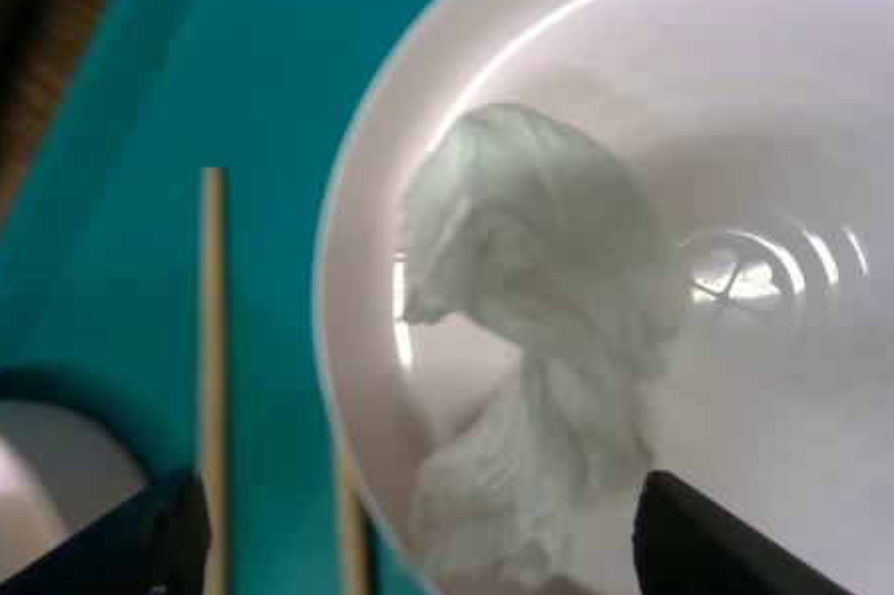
Question: Does the end effector need a leftward or rightward shift to align with the white plate located at (841, 211)?
Answer: right

Question: Given the gripper's current pointing direction, how far ahead of the fingertips is the white plate located at (841, 211), in inches? Number only.
Answer: 2.5

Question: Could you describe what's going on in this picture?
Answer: A crumpled, pale, thin piece of material that looks like tissue lies in a shiny white round dish. The dish is on a teal surface, with thin light-brown sticks and part of a pale rounded object to the left. Two dark gripper fingers reach in from the bottom edge.

Question: In this wrist-cam shot, should you move up or down to point straight at the white plate located at (841, 211)?
Answer: up

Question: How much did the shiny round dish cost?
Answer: Can't tell from the photo.

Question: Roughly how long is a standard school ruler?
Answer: A standard school ruler is about 30 centimetres, or 12 inches, long.

Question: is it lined up with the crumpled white tissue located at (534, 311) within 2 inches or not
Yes or no?
Answer: Yes

